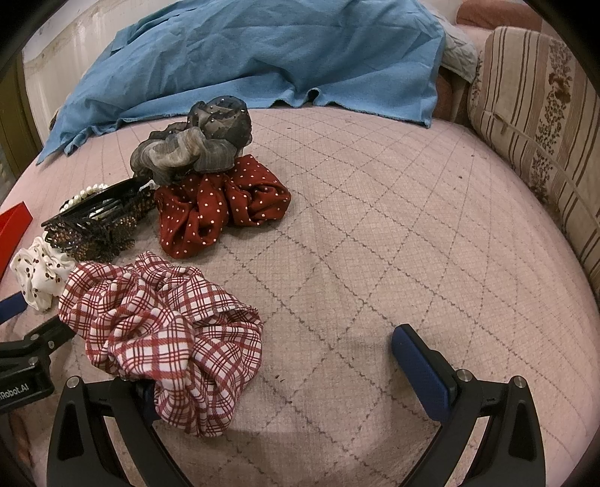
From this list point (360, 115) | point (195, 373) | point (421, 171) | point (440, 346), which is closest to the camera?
point (195, 373)

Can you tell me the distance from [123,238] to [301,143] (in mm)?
195

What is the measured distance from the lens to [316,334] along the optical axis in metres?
0.106

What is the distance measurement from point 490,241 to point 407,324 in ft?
0.426

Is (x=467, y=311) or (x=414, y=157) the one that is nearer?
(x=467, y=311)

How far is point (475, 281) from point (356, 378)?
10.7 centimetres

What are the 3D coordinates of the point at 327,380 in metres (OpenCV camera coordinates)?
(0.014, 0.055, 0.093)

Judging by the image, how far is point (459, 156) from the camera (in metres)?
0.243

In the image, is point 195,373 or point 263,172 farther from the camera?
point 263,172

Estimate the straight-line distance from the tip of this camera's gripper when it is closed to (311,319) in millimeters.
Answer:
20

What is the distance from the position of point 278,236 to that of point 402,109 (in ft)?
1.200

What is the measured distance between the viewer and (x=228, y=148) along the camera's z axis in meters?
0.122

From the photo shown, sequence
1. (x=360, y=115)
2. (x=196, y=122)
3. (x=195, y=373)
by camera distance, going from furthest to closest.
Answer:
(x=360, y=115) → (x=196, y=122) → (x=195, y=373)

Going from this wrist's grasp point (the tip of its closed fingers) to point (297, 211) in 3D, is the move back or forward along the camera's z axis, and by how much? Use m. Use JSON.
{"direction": "forward", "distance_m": 0.030}

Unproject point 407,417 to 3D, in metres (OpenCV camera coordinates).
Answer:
(0.052, 0.074, 0.079)

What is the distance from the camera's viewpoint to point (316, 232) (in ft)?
0.483

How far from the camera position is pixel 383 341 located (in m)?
0.103

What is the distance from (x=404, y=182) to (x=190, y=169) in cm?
17.7

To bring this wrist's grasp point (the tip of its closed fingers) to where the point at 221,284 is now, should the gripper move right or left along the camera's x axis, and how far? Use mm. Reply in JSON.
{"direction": "left", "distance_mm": 43}

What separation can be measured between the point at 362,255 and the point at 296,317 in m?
0.056

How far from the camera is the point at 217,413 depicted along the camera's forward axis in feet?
0.223

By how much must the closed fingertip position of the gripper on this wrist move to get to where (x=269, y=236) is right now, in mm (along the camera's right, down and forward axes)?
(-18, -50, 16)

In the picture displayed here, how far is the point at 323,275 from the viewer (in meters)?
0.127

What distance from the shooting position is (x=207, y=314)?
0.269ft

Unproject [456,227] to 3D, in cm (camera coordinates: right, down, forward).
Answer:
(13.0, -2.5, 15.3)

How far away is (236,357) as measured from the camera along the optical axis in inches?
3.19

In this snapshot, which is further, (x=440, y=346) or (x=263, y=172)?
(x=263, y=172)
